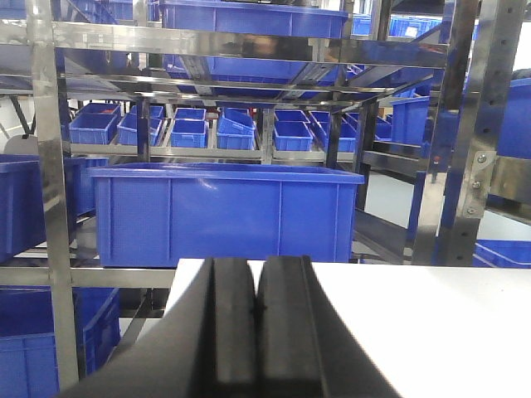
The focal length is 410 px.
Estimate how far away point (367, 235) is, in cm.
104.1
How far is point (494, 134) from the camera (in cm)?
72.4
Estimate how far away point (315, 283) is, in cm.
10.0
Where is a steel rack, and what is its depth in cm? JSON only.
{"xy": [51, 166], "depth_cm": 67.0}
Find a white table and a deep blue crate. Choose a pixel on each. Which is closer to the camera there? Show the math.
White table: at (414, 322), depth ~ 50.6 cm
Deep blue crate: at (225, 211), depth ~ 69.9 cm
Compare the depths: 50.6 < 69.9
Closer to the camera: white table
